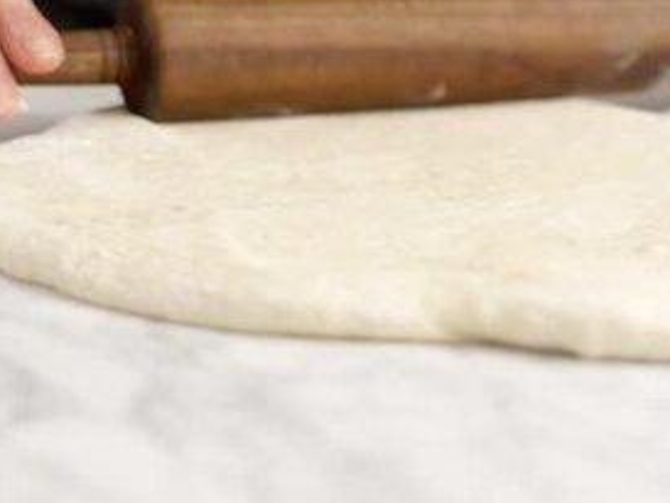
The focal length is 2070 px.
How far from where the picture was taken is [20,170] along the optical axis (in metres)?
0.80

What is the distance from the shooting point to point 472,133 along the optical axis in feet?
2.97

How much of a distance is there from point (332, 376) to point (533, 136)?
0.98ft

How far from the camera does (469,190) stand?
0.80m

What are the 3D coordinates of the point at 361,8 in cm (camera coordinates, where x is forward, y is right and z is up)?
(92, 1, 11)

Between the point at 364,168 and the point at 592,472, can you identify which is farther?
the point at 364,168

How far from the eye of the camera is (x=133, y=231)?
0.73m

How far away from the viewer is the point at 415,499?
0.53 metres

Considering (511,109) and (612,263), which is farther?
(511,109)

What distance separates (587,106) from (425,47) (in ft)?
0.28

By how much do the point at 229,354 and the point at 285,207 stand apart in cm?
12

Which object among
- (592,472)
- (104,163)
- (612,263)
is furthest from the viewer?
(104,163)

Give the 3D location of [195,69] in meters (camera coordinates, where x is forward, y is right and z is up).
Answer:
(0.89, -0.06, 0.08)

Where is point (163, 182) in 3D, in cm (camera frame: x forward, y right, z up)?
(80, -7, 3)

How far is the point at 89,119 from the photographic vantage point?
896 millimetres

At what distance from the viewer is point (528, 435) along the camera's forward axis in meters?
0.58

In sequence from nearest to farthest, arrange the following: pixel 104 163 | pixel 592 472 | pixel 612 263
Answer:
pixel 592 472
pixel 612 263
pixel 104 163

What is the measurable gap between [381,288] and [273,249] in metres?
0.06

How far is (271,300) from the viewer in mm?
657

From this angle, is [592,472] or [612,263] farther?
[612,263]

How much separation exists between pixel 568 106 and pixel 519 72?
3cm

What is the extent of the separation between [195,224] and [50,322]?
0.26 ft

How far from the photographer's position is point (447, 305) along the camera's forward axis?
0.65m
